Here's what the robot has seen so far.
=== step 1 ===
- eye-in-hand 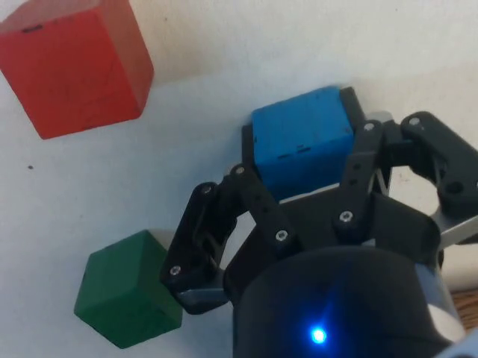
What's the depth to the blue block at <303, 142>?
I'd estimate 8.7 in.
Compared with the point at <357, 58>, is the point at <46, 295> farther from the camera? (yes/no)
Yes
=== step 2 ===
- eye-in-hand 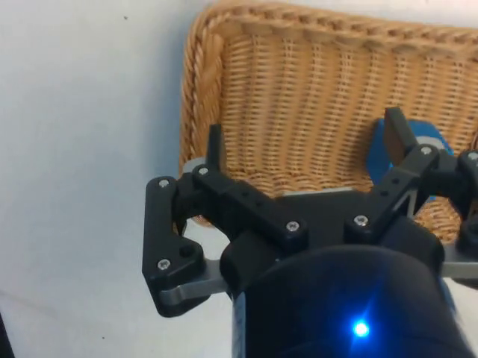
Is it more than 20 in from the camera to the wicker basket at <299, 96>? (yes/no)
No
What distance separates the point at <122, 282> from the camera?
Close to 20.9 in.
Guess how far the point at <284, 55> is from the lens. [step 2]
14.7 in from the camera.
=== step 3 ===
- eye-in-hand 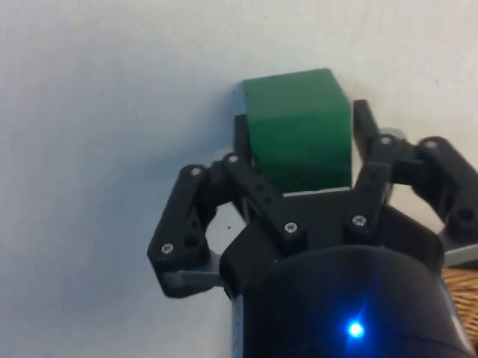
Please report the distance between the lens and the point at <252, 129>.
It's about 8.4 in away.
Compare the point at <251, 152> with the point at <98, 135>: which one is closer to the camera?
It's the point at <251, 152>.
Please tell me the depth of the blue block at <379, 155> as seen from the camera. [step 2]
I'd say 15.8 in.
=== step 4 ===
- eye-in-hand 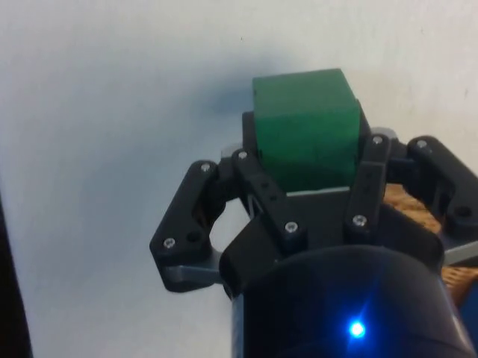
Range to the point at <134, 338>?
Somewhere near 17.9 in.
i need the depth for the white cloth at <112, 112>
It's roughly 12.5 in from the lens.
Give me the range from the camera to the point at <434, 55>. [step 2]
Around 14.7 in.
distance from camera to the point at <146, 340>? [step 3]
About 14.9 in from the camera.
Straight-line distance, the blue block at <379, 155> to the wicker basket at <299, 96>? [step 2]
Looks like 3.4 in.
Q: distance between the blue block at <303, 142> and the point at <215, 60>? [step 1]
About 2.6 in.
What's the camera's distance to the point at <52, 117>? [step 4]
Maybe 12.6 in.
